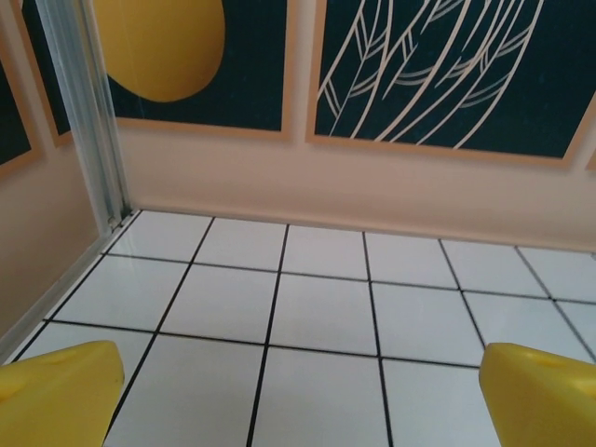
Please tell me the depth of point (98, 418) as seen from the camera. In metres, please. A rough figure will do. 0.09 metres.
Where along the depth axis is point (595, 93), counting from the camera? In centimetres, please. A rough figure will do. Around 41 centimetres.
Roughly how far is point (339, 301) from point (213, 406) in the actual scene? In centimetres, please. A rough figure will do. Just about 16 centimetres.
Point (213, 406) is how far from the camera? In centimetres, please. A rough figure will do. That's 28 centimetres.
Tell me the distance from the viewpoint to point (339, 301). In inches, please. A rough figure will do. It's 15 inches away.
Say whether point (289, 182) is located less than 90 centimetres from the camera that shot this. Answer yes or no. Yes.
